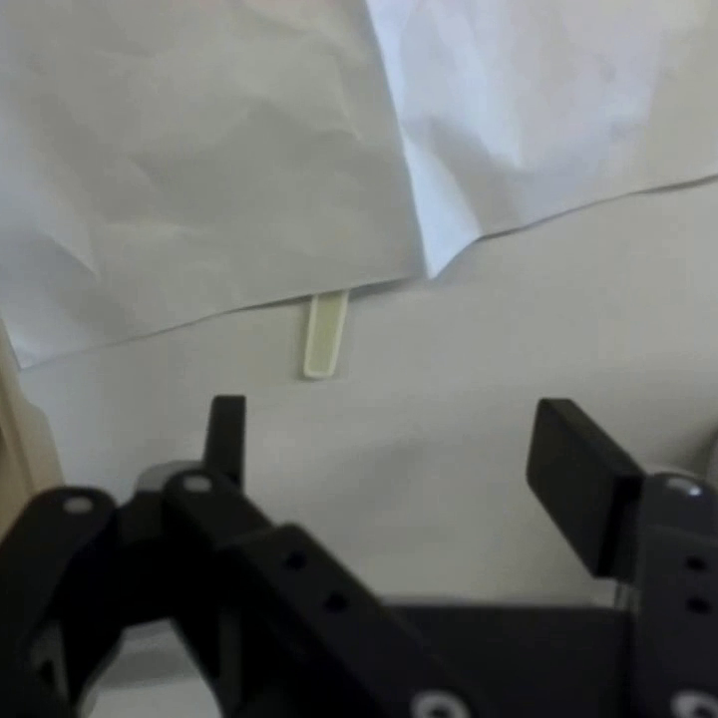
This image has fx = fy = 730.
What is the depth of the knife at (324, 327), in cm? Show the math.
Physical size ~ 2.6 cm
Endpoints: (317, 379), (329, 292)
Apparent size = sqrt((329 - 317)**2 + (379 - 292)**2) = 88 px
Distance from the camera = focal length * physical size / apparent size = 730 * 2.6 / 88 = 21.6 cm
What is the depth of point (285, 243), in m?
0.19
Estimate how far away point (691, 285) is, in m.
0.20
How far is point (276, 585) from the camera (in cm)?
8.9
